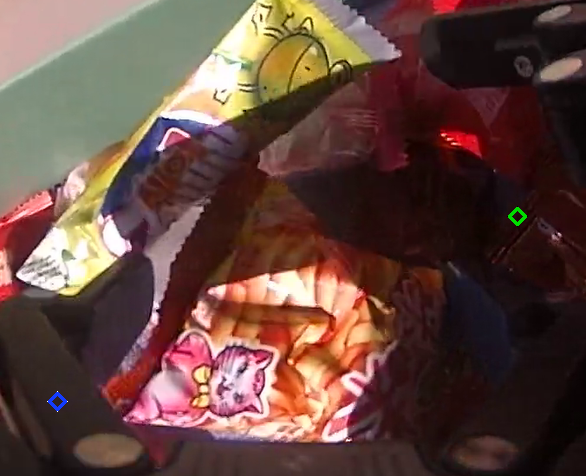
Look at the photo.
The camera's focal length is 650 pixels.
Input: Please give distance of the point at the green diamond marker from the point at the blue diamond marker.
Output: ~0.144 meters
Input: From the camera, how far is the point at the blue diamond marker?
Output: ~0.074 meters
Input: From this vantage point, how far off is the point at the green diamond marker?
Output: ~0.180 meters
